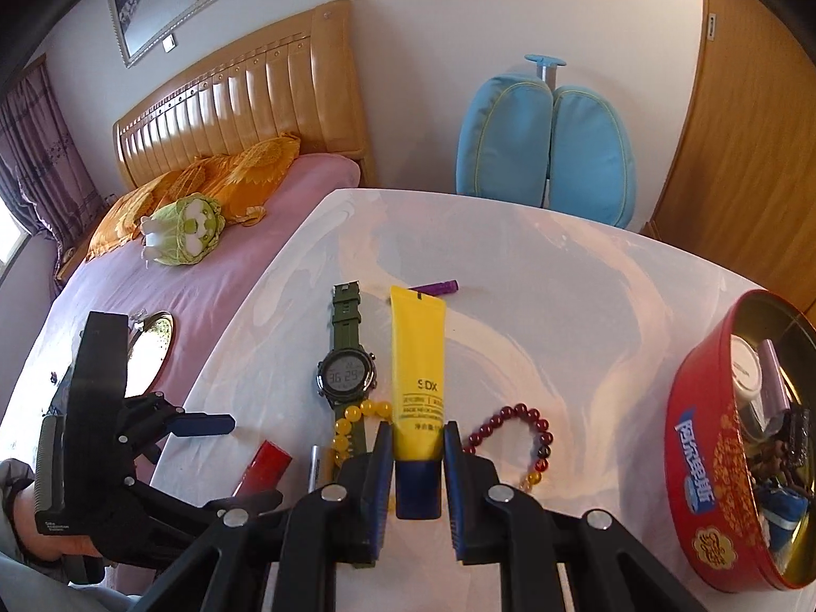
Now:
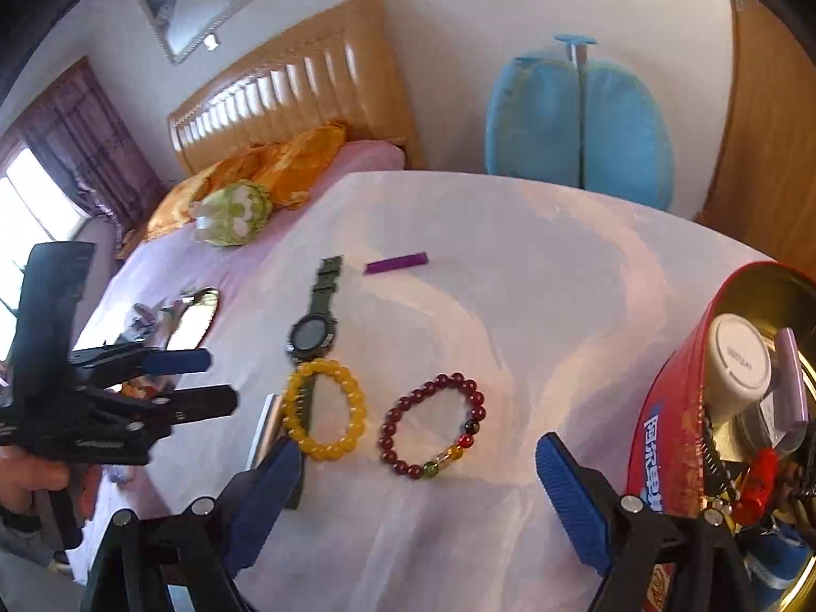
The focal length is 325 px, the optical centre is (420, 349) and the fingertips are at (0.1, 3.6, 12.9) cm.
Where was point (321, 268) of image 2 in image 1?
[336, 296]
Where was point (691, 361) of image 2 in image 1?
[721, 375]
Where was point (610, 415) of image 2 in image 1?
[645, 425]
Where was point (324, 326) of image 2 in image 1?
[362, 363]
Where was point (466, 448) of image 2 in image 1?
[542, 471]
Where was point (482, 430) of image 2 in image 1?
[552, 453]
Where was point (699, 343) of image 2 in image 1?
[725, 361]
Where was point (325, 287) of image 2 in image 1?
[349, 318]
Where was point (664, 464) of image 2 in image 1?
[707, 456]
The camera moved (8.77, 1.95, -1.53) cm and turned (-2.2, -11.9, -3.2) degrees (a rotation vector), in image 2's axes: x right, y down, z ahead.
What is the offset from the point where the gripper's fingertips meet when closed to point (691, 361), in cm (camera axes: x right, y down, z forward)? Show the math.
Same point in image 1: (721, 375)
Lens distortion: too large to triangulate
Depth by eye ≈ 11.1 cm
Right of the camera ≈ 12.5 cm
Down from the camera ≈ 0.5 cm
From the fingertips = (right, down, depth) − fingertips = (12.5, 0.5, 11.1) − (0.1, 3.6, 12.9) = (12.4, -3.1, -1.8) cm
Would the fingertips close on that exact spot? no
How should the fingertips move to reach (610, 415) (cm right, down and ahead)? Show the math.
Same point in image 1: (645, 425)
Lens distortion: too large to triangulate
Depth by eye ≈ 18.4 cm
Right of the camera ≈ 12.5 cm
Down from the camera ≈ 4.3 cm
From the fingertips = (right, down, depth) − fingertips = (12.5, 4.3, 18.4) − (0.1, 3.6, 12.9) = (12.4, 0.7, 5.5) cm
Would the fingertips close on that exact spot? no
